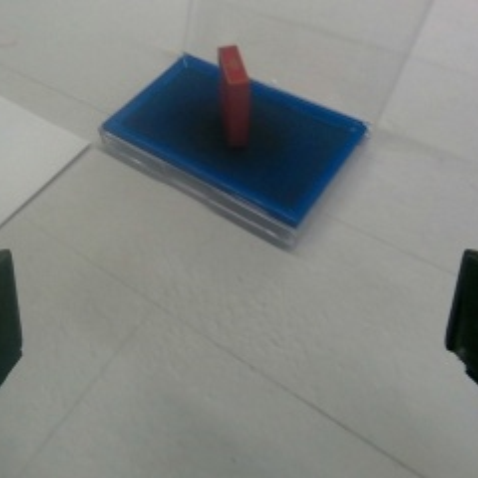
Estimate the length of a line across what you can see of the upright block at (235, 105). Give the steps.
Actual size ≈ 5.3 cm
Endpoints: (232, 44), (238, 148)
Size in the image = √((238 − 232)² + (148 − 44)²) = 104 px
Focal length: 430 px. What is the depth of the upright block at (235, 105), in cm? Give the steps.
Depth = focal length × actual size ÷ size in the image = 430 × 5.3 ÷ 104 = 21.9 cm
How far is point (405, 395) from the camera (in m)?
0.179
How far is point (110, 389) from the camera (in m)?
0.188
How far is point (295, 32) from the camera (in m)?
0.324
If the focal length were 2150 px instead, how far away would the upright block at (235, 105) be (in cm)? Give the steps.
Depth = focal length × actual size ÷ size in the image = 2150 × 5.3 ÷ 104 = 109.6 cm
